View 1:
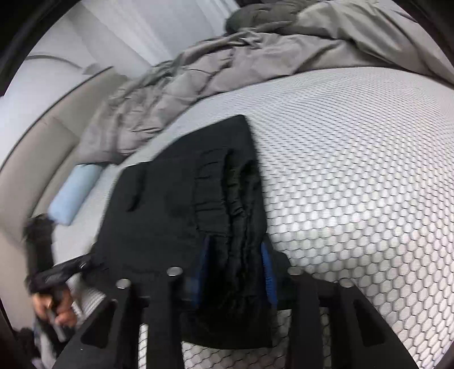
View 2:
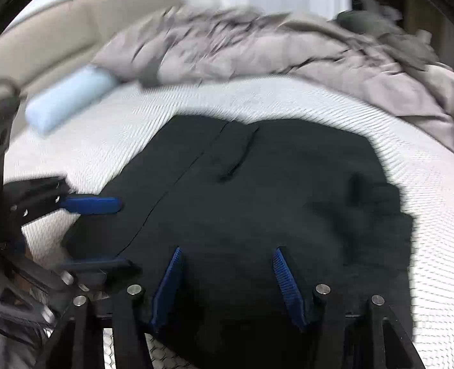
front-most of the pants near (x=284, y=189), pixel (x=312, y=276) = pixel (x=312, y=276)
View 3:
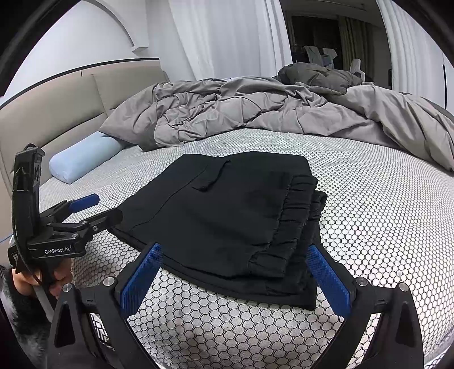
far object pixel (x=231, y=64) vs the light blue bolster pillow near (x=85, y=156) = pixel (x=231, y=64)
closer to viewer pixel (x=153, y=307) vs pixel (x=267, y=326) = pixel (x=267, y=326)
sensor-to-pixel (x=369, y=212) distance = 20 cm
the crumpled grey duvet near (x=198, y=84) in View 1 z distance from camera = 49 cm
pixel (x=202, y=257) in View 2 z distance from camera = 13 cm
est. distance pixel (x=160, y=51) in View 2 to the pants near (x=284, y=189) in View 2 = 65 cm
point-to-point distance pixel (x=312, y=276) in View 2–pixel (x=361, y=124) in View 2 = 30 cm
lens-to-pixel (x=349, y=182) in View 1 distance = 12 cm
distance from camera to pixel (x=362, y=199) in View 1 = 11 cm
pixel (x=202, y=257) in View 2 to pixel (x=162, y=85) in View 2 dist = 50 cm
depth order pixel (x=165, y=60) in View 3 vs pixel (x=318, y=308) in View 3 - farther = pixel (x=165, y=60) in View 3
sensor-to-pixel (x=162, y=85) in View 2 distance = 47 cm
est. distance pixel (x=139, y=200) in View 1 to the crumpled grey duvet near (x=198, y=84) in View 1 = 47 cm
